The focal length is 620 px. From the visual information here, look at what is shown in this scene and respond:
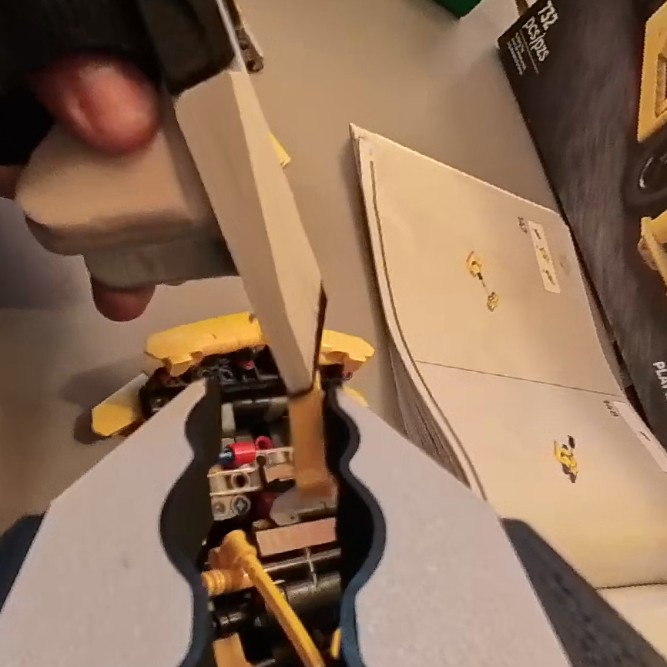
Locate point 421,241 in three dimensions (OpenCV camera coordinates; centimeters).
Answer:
(4.7, -4.5, 36.8)

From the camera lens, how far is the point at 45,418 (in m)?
0.199

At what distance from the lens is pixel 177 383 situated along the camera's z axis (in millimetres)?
209

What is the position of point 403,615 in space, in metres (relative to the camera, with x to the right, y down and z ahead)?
(0.009, 0.036, 0.073)

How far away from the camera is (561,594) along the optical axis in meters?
0.078

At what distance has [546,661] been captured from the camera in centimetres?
6.8

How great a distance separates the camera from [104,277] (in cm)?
17.3

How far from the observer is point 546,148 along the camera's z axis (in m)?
0.507

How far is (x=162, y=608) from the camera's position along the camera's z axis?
7.2 cm

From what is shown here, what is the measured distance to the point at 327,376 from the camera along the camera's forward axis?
10.03 inches

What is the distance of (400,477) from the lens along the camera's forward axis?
0.101 m

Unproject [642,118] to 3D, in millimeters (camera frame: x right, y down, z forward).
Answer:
(196, -129, 457)
